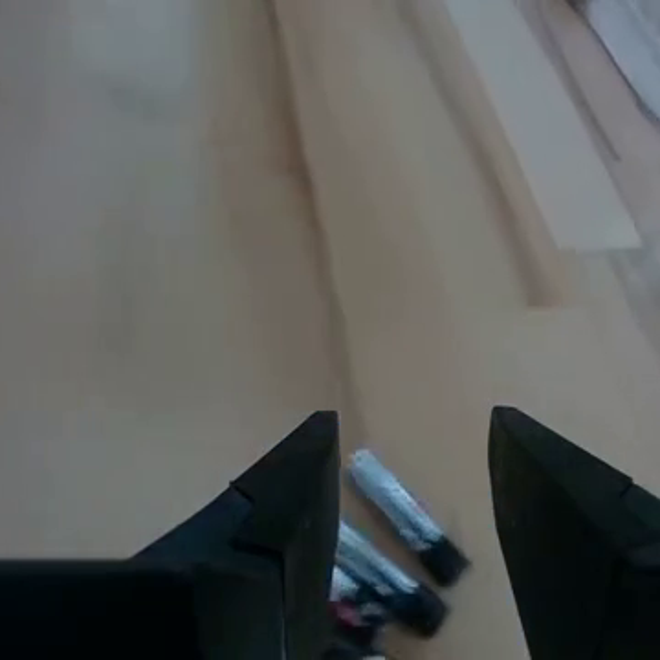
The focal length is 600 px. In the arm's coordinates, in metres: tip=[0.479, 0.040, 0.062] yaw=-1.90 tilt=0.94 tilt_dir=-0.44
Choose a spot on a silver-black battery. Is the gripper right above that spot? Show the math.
Silver-black battery: pixel (420, 532)
Spot straight below the gripper: (350, 528)
Gap right in the picture ≈ 0.018 m
Gap up in the picture ≈ -0.001 m
Picture right, in the arm's axes = (cos(yaw), sin(yaw)) = (cos(-1.90), sin(-1.90)) = (-0.323, -0.946)
Picture up, in the arm's axes = (-sin(yaw), cos(yaw)) = (0.946, -0.323)
Move = gap right · picture right + gap up · picture up = 0.018 · (-0.323, -0.946) + (-0.001) · (0.946, -0.323) = (-0.007, -0.017) m
Target = tip + move = (0.479, 0.040) + (-0.007, -0.017) = (0.472, 0.023) m
Length of the move = √((-0.007)² + (-0.017)²) = 0.018 m
Lined up (within 0.02 m)? 0.018 < 0.02, so yes
